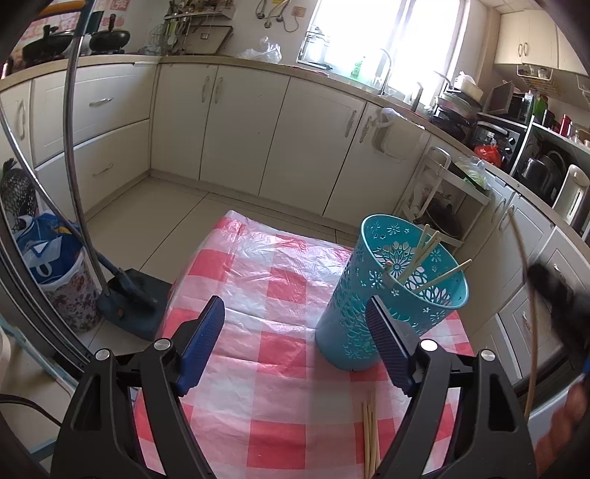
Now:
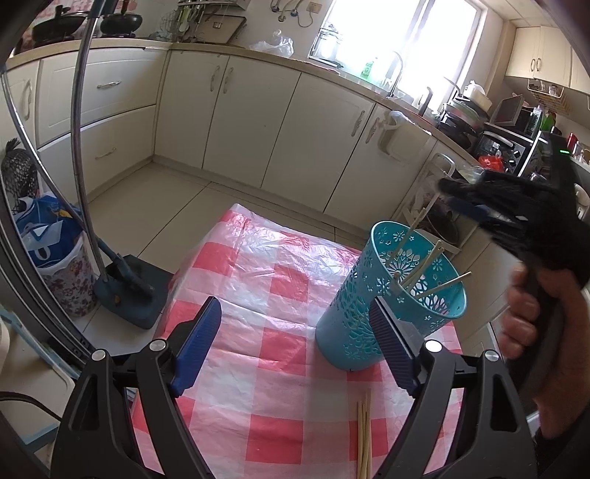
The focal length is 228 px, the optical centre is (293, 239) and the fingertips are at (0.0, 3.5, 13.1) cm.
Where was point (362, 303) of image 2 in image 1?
[357, 300]
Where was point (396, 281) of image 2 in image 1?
[388, 272]
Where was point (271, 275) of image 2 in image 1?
[268, 279]
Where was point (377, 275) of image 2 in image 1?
[369, 268]
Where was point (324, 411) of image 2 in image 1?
[328, 413]
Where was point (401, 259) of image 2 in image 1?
[398, 254]
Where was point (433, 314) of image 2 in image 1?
[431, 305]
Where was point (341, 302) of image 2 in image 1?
[337, 300]
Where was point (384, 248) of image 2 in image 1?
[379, 243]
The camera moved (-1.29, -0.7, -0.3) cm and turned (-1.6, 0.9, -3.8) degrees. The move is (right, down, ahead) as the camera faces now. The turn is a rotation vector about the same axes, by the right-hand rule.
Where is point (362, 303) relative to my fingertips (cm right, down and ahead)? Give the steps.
In image 1: (357, 300)
Lens distortion: too large to triangulate
Depth ≈ 19.4 cm
Right of the camera ≈ 6.3 cm
Down from the camera ≈ 5.8 cm
From the fingertips = (right, down, depth) − fingertips = (6.3, 5.8, 19.4) − (0.0, 3.5, 13.1) = (6.3, 2.3, 6.3) cm
If I closed now, would that point be between the fingertips? no
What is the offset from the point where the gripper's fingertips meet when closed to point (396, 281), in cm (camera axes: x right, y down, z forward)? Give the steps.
In image 1: (388, 272)
Lens distortion: too large to triangulate
Depth ≈ 15.9 cm
Right of the camera ≈ 7.8 cm
Down from the camera ≈ 3.2 cm
From the fingertips = (right, down, depth) − fingertips = (7.8, 3.2, 15.9) − (0.0, 3.5, 13.1) = (7.8, -0.3, 2.8) cm
If I closed now, would that point be between the fingertips? no
